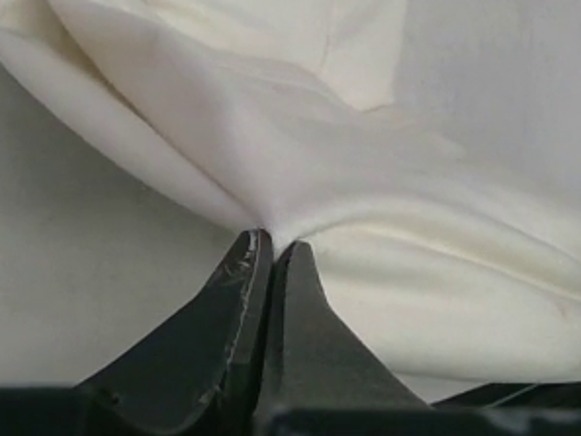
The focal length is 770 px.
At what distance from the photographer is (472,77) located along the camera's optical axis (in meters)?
0.512

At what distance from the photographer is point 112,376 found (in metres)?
0.083

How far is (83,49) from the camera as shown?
0.243m

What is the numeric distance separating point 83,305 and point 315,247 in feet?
0.567

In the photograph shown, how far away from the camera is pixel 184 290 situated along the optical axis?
1.128ft

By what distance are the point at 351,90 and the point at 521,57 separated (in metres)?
0.202

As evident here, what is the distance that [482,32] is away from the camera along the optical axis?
52.4 centimetres

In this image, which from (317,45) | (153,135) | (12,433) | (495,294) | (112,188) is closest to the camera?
(12,433)

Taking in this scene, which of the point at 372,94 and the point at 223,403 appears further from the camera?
the point at 372,94

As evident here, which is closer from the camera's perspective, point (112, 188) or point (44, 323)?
point (44, 323)

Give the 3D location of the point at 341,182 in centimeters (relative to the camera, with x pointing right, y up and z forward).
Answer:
(1.2, 0.9, 18.4)

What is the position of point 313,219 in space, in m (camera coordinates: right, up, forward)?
(0.005, 0.000, 0.165)

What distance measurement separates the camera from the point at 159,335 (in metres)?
0.096

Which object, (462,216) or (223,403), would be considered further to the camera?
(462,216)

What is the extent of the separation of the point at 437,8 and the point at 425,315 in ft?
1.119

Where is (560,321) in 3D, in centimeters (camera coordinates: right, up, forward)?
(8.9, -3.4, 25.5)

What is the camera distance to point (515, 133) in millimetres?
541

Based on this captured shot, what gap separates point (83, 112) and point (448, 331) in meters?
0.124

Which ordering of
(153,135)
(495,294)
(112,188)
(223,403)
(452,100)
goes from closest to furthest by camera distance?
(223,403), (153,135), (495,294), (112,188), (452,100)

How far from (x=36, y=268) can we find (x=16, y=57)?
0.087 metres

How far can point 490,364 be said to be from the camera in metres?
0.220

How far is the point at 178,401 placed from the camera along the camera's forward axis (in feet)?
0.242
